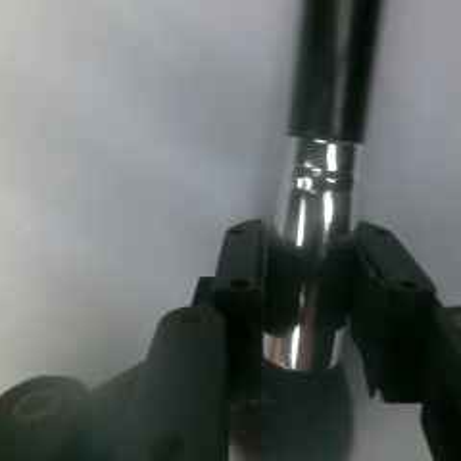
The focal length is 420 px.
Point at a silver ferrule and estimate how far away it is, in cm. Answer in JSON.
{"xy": [315, 216], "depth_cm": 7.5}
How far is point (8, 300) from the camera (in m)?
0.115
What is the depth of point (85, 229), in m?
0.108
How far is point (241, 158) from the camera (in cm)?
10.2
